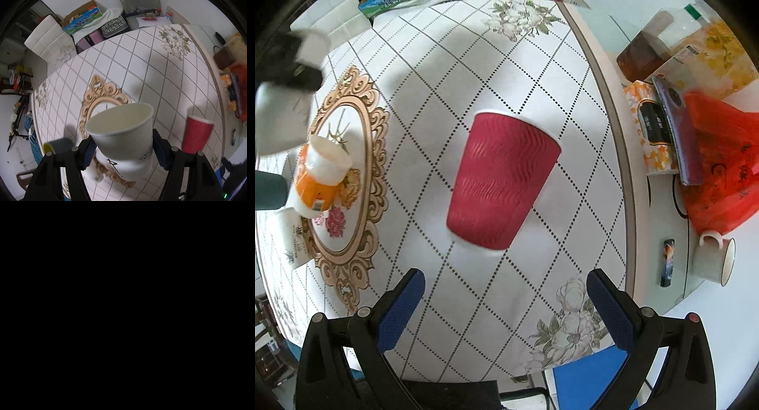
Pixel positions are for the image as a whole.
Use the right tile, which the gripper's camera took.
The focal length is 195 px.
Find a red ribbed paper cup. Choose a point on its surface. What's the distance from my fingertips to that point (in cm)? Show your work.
Where the fingertips would meet: at (507, 268), depth ~ 12.9 cm
Red ribbed paper cup: at (501, 183), depth ~ 14.0 cm
Forward = object depth - fingertip depth = 14.0 - 12.9 = 1.1 cm
Right of the fingertips ~ -0.4 cm
Down from the fingertips ~ -5.9 cm
Total distance = sqrt(forward**2 + right**2 + down**2) = sqrt(1.1**2 + (-0.4)**2 + (-5.9)**2) = 6.0 cm
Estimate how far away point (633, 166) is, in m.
0.219
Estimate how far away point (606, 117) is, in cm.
21.9
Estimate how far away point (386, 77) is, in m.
0.191
